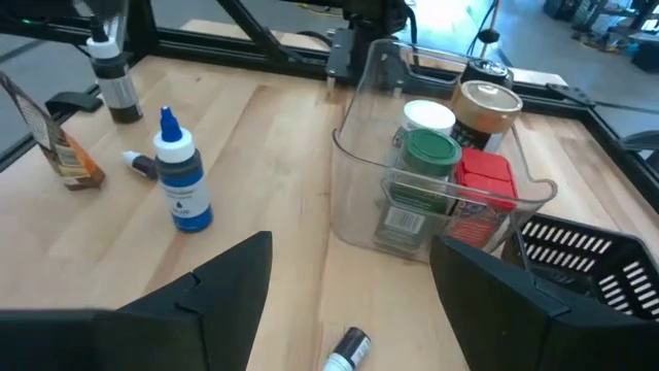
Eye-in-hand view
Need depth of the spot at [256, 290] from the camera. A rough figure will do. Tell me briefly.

Estimated at 9 cm.

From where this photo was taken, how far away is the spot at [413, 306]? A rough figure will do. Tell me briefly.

The spot at [413, 306] sits about 28 cm away.

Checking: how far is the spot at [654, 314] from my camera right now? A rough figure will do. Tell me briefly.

I'd estimate 25 cm.

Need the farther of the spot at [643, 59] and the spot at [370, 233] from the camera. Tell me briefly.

The spot at [643, 59] sits farther back.

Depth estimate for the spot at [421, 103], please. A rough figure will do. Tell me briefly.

Somewhere near 30 cm.

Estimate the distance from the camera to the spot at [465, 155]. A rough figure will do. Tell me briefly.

29 cm.

